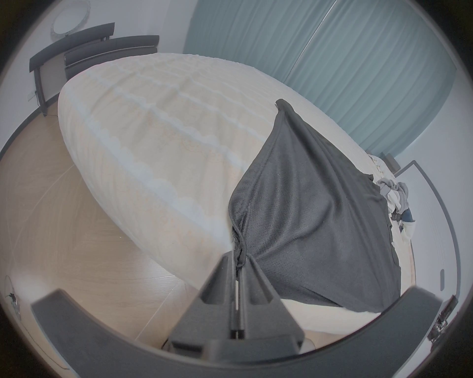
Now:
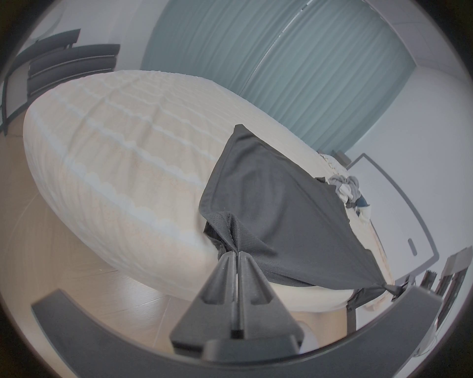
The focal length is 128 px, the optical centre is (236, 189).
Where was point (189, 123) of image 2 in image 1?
[221, 94]
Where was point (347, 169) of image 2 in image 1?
[395, 176]
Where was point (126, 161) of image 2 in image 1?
[140, 119]
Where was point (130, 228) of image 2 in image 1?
[121, 184]
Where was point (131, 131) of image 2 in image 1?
[155, 95]
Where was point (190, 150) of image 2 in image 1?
[215, 115]
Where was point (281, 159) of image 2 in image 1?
[327, 144]
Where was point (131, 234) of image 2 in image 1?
[120, 191]
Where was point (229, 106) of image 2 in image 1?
[270, 88]
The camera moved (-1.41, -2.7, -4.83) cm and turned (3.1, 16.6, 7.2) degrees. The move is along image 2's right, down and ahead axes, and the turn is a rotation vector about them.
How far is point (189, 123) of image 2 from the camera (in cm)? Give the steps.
Match in image 1: (221, 94)
Lens distortion: too large to triangulate
Depth ≈ 27.7 cm
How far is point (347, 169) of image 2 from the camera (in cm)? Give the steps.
Match in image 1: (395, 176)
Lens distortion: too large to triangulate
Depth ≈ 141.1 cm
